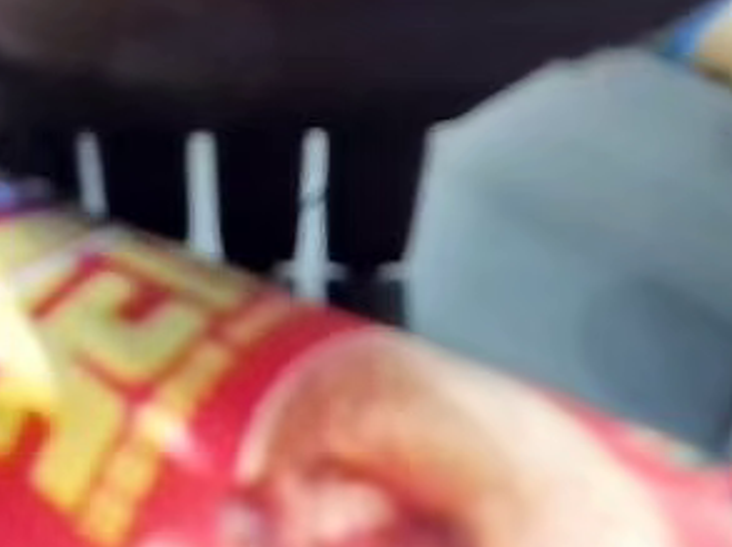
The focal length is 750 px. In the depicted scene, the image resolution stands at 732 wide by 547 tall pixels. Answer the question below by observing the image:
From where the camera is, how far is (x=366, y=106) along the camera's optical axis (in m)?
0.07

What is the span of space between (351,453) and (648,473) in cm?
2.7

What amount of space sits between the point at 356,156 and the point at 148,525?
5.7cm

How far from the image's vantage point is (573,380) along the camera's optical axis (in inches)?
13.05

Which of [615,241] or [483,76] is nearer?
[483,76]

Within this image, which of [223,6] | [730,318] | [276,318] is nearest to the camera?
[223,6]

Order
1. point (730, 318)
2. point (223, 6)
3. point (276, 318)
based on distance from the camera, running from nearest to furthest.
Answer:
point (223, 6) → point (276, 318) → point (730, 318)

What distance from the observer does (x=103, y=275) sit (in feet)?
0.27

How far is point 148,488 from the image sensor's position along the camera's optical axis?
0.222ft

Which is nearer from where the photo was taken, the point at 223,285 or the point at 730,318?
the point at 223,285

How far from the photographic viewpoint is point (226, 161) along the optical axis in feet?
0.35

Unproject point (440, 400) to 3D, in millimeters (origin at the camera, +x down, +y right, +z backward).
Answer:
(12, 7, -75)

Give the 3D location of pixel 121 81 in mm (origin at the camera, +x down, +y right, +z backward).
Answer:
(-16, -21, -62)

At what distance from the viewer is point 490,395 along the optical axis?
0.08 metres

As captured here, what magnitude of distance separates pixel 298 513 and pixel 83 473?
21mm

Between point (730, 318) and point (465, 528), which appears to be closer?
point (465, 528)

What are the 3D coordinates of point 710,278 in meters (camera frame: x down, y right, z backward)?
(0.002, 0.153, -0.372)

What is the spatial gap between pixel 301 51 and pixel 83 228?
0.151ft

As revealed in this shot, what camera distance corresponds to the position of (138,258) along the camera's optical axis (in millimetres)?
87

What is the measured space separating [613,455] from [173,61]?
54 mm

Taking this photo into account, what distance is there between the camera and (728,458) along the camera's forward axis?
31.4cm

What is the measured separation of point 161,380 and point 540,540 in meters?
0.04

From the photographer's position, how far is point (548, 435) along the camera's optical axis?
75 mm
